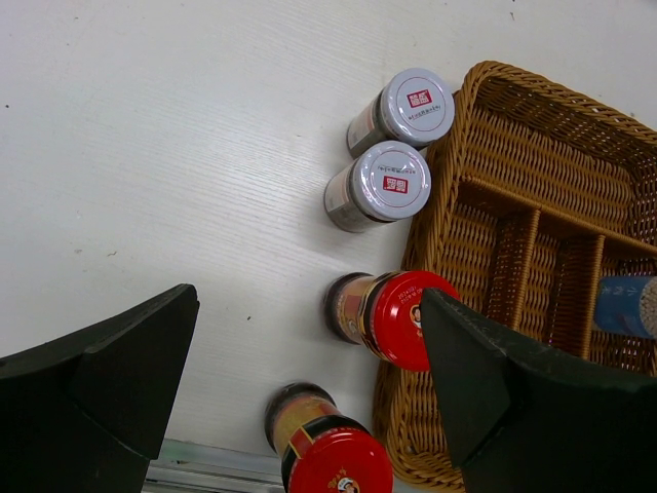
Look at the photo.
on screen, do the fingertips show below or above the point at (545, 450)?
above
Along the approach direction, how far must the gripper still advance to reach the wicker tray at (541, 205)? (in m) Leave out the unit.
0.195
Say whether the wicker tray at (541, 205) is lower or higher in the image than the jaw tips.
higher
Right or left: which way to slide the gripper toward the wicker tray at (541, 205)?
right
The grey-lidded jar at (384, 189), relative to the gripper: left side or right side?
right
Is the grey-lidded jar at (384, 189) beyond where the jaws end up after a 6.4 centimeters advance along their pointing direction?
yes
